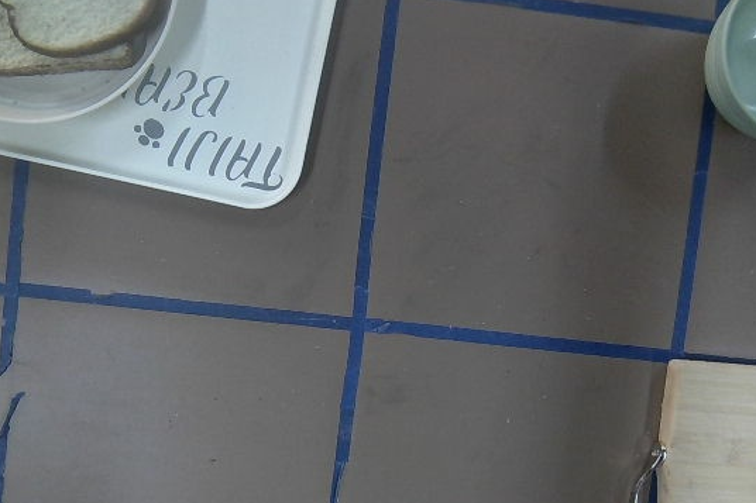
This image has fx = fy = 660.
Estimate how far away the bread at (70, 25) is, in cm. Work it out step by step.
Physical size: about 8.2 cm
Edges: (11, 25), (144, 25)
Size in the image = 144 - 11 = 133 px
Distance from the camera = focal length * physical size / size in the image = 660 * 8.2 / 133 = 40.7 cm
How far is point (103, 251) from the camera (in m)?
0.459
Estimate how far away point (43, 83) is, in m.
0.449
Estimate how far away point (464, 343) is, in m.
0.475
